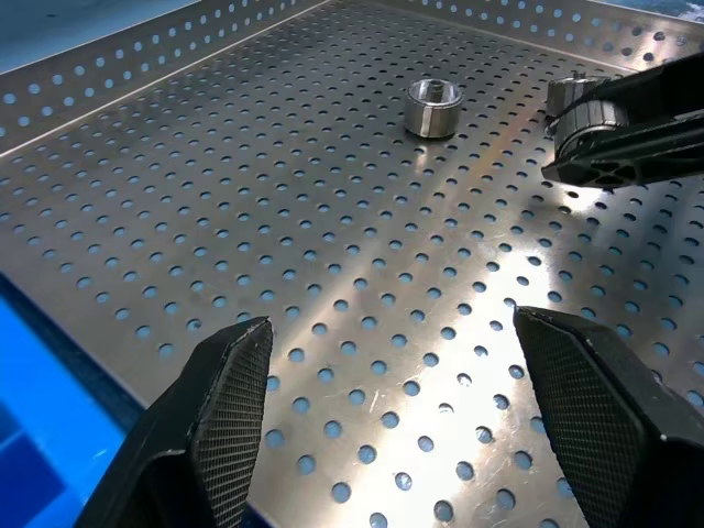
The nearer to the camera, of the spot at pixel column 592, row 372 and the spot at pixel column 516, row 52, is the spot at pixel column 592, row 372.
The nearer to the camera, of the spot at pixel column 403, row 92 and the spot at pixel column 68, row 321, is the spot at pixel column 68, row 321.
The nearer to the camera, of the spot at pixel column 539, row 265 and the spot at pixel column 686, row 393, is the spot at pixel column 686, row 393.
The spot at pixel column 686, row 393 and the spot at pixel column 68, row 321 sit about 10.1 inches from each other.
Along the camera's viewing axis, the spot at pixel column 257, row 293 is 7.8 inches out.
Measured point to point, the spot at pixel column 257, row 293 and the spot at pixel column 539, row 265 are 5.3 inches apart.
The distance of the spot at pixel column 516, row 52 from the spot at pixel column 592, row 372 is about 14.5 inches.
